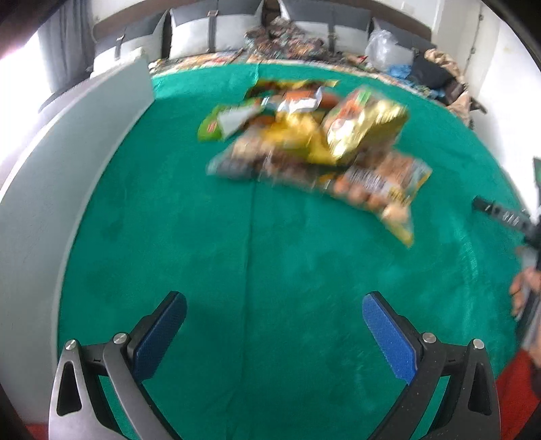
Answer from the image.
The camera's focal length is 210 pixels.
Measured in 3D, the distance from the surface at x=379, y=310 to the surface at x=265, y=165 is 133 millimeters.
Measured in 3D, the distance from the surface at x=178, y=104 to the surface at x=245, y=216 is 261 millimeters.
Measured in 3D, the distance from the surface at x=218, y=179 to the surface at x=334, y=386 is 181 millimeters.
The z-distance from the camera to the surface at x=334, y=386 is 96 millimeters.
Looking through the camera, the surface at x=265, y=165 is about 164 millimeters away.
